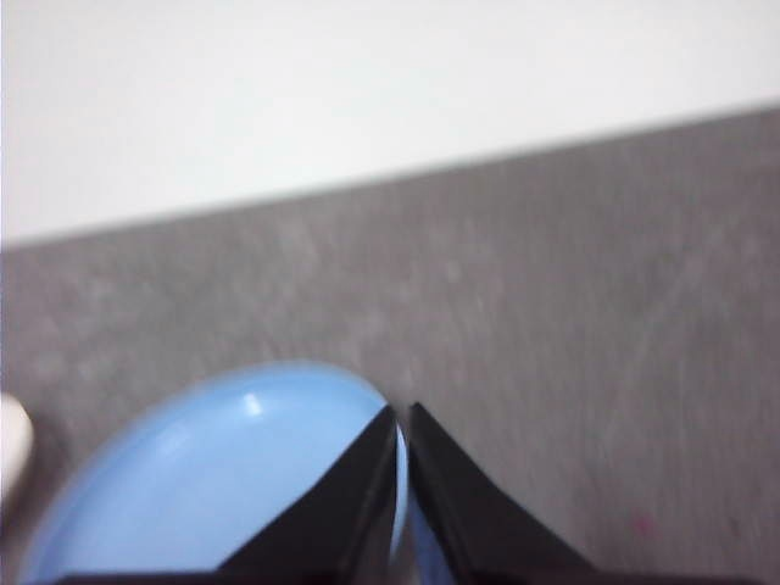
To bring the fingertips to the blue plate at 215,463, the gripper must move 0.114 metres left, 0.151 metres down and 0.175 metres forward.
